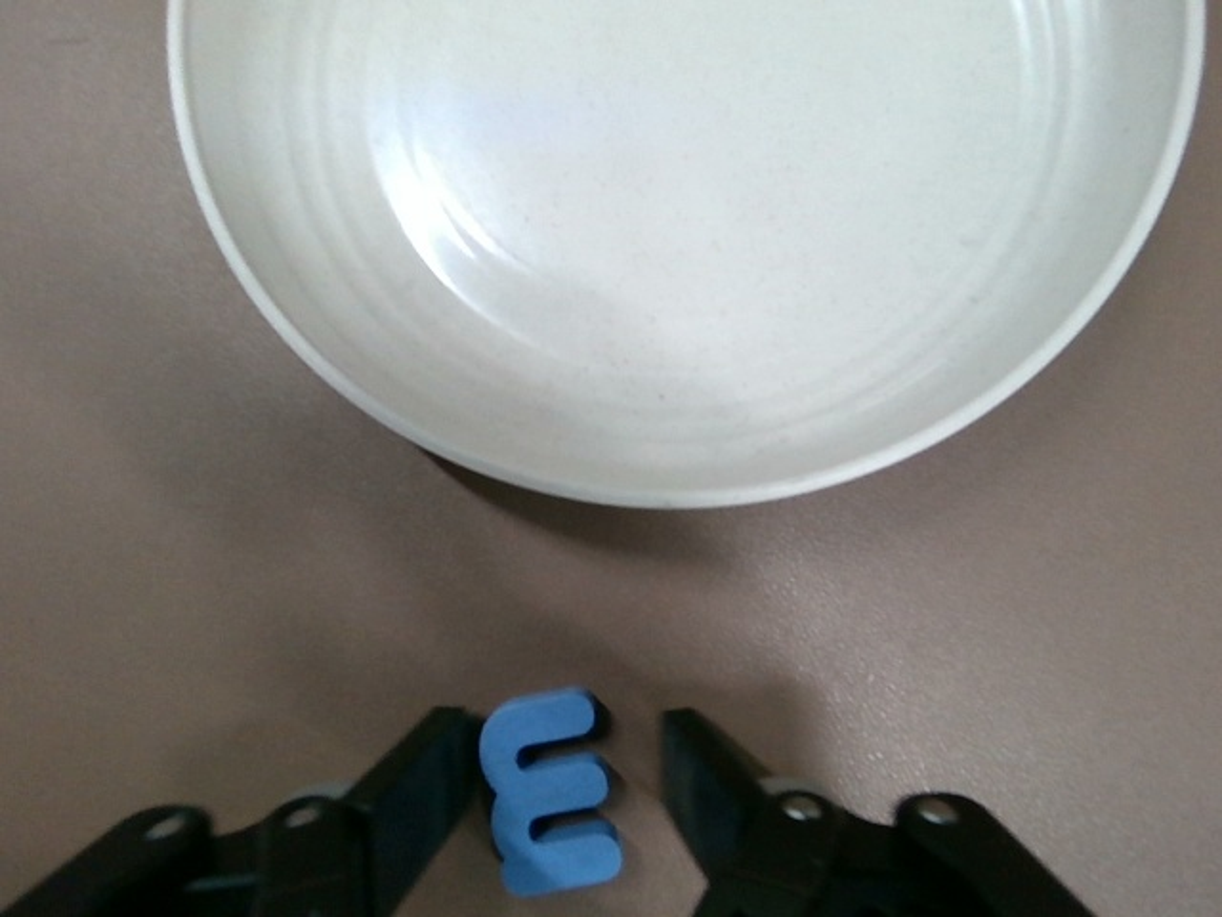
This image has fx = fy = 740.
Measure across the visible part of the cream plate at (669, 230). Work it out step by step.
Actual size ≈ 16.6 cm
Opposite edges: (226, 255), (1135, 255)
Size in the image = 1135 - 226 = 909 px
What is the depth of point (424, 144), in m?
0.16
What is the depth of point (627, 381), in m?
0.15
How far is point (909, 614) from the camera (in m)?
0.15
